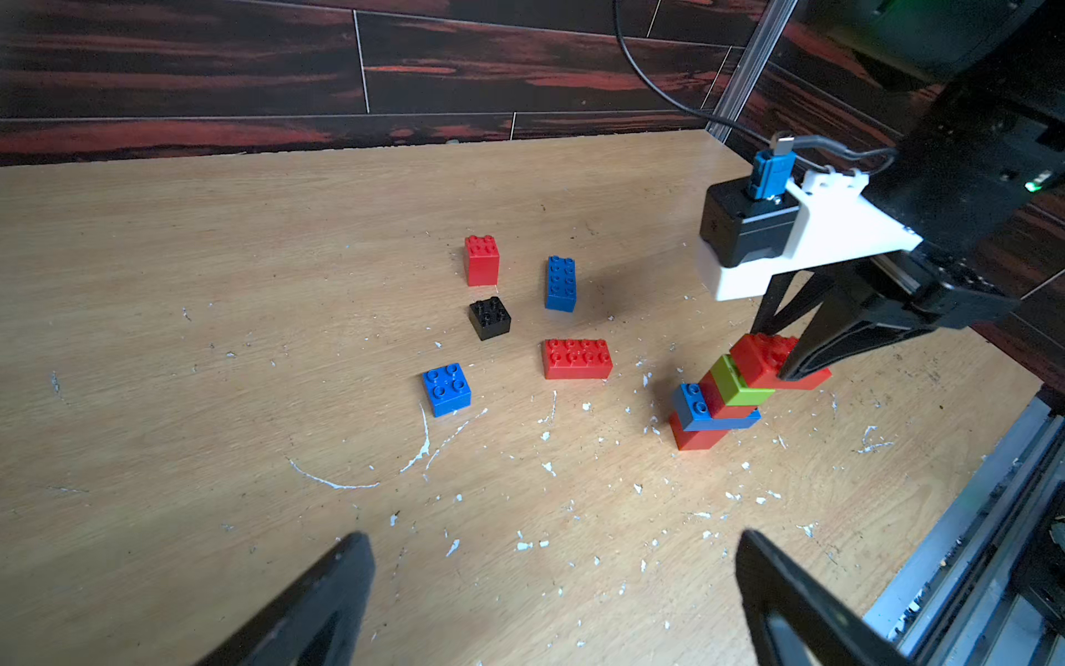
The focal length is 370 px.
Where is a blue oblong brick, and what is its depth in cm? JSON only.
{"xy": [560, 284], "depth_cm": 41.0}
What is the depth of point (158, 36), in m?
0.381
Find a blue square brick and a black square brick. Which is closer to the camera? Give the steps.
Blue square brick: at (448, 390), depth ≈ 30.6 cm
Black square brick: at (491, 318), depth ≈ 36.1 cm
Depths: 30.6 < 36.1
Answer: blue square brick
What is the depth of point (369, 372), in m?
0.322
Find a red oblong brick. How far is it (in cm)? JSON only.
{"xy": [576, 358], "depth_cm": 35.0}
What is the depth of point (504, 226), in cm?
48.2
